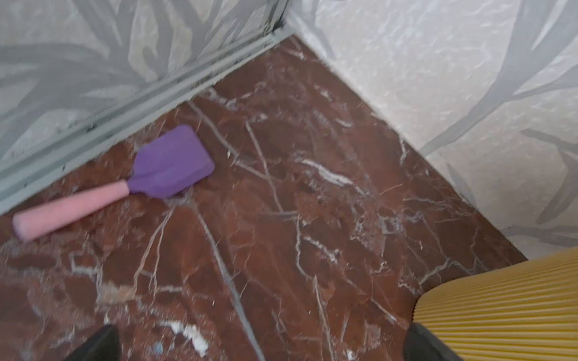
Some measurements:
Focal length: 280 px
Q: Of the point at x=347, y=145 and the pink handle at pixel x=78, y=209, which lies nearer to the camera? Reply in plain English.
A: Between the pink handle at pixel x=78, y=209 and the point at x=347, y=145, the nearer to the camera turns out to be the pink handle at pixel x=78, y=209.
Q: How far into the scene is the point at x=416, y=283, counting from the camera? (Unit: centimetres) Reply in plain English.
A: Seen from the camera, the point at x=416, y=283 lies at a depth of 43.4 cm.
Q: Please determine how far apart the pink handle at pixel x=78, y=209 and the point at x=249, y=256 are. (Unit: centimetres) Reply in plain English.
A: The estimated distance from the point at x=249, y=256 to the pink handle at pixel x=78, y=209 is 19.2 cm.
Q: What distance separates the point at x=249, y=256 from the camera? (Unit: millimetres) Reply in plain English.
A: The camera is separated from the point at x=249, y=256 by 346 mm.
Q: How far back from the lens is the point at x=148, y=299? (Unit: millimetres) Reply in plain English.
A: The distance from the camera to the point at x=148, y=299 is 282 mm.
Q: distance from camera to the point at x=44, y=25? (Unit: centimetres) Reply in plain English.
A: The camera sees the point at x=44, y=25 at a depth of 25.9 cm.
